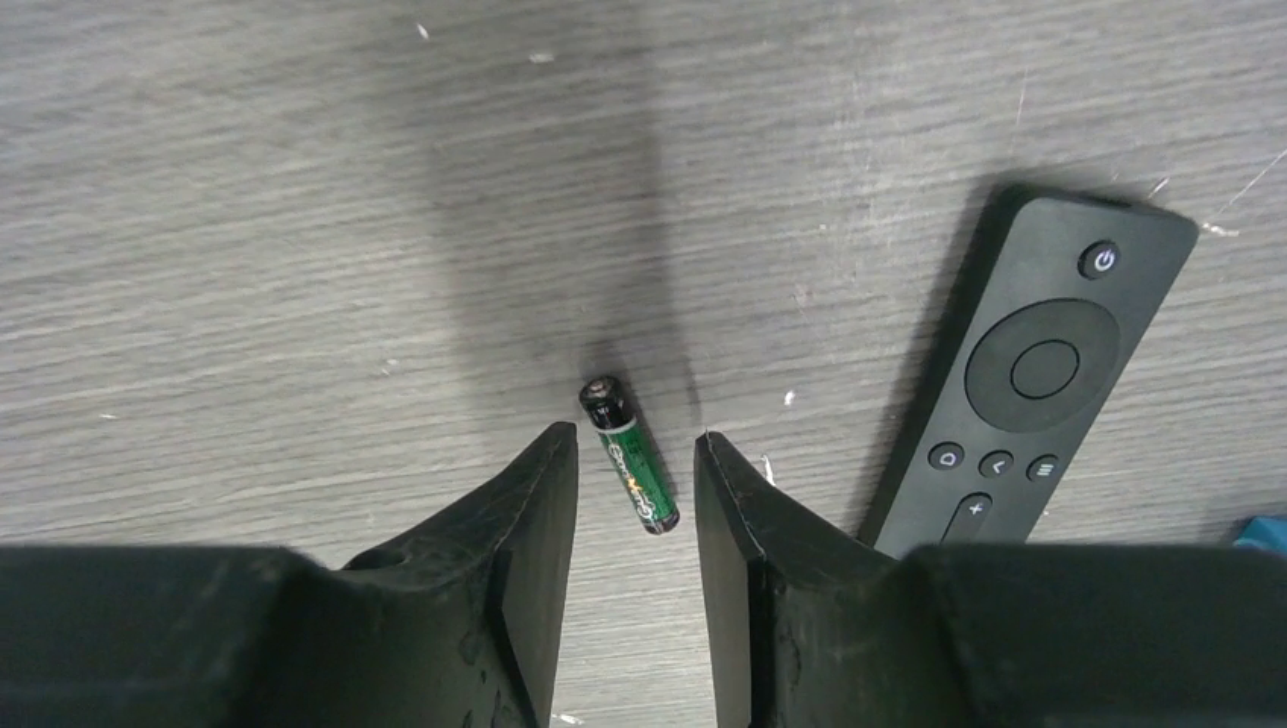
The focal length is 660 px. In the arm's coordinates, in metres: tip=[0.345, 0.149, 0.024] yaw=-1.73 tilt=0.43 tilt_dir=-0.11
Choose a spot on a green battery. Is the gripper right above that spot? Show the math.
Green battery: at (604, 402)
Spot straight below the gripper: (634, 430)
Gap right in the picture ~ -0.007 m
Gap up in the picture ~ 0.008 m
Picture right, in the arm's axes = (cos(yaw), sin(yaw)) = (cos(-1.73), sin(-1.73)) = (-0.159, -0.987)
Picture up, in the arm's axes = (-sin(yaw), cos(yaw)) = (0.987, -0.159)
Move = gap right * picture right + gap up * picture up = -0.007 * (-0.159, -0.987) + 0.008 * (0.987, -0.159) = (0.009, 0.006) m
Target = tip + move = (0.345, 0.149) + (0.009, 0.006) = (0.354, 0.155) m
Length of the move = sqrt(0.009**2 + 0.006**2) = 0.011 m
Lined up (within 0.02 m)? 0.011 < 0.02, so yes
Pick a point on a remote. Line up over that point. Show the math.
Remote: at (1075, 261)
Spot straight below the gripper: (634, 430)
Gap right in the picture ~ 0.086 m
Gap up in the picture ~ 0.044 m
Picture right, in the arm's axes = (cos(yaw), sin(yaw)) = (cos(-1.73), sin(-1.73)) = (-0.159, -0.987)
Picture up, in the arm's axes = (-sin(yaw), cos(yaw)) = (0.987, -0.159)
Move = gap right * picture right + gap up * picture up = 0.086 * (-0.159, -0.987) + 0.044 * (0.987, -0.159) = (0.030, -0.092) m
Target = tip + move = (0.345, 0.149) + (0.030, -0.092) = (0.375, 0.057) m
Length of the move = sqrt(0.030**2 + (-0.092)**2) = 0.097 m
Lined up before the move (within 0.02 m)? 0.097 >= 0.02, so no
